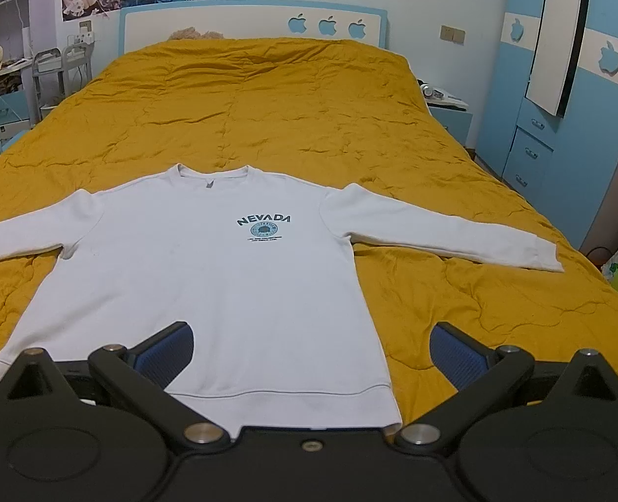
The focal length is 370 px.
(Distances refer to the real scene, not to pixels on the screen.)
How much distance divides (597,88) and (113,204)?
6.163 ft

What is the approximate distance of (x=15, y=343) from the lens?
32.1 centimetres

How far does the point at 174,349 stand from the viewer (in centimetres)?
11.4

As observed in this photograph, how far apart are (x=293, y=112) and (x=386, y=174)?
21.18 inches

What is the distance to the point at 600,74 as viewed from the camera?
1.107 metres

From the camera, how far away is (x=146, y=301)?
0.447m

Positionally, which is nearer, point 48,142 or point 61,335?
point 61,335

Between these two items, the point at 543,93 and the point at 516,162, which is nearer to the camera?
the point at 543,93

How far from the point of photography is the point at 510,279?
52.6cm

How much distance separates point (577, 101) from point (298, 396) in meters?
1.819

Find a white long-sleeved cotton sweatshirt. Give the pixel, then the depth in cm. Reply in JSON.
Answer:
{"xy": [212, 278], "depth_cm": 49.9}

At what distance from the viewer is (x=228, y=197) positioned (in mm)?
697

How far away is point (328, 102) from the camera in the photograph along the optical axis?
1.344 meters

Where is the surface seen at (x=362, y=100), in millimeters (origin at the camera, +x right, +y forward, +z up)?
(219, 1400, 616)

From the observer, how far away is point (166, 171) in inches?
29.16

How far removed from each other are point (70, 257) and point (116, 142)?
0.564 metres

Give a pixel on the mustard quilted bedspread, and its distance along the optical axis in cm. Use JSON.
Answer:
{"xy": [272, 111], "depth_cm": 122.4}

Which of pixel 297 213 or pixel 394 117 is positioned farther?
pixel 394 117

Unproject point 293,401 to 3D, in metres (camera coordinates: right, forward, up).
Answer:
(-0.015, 0.342, -0.149)
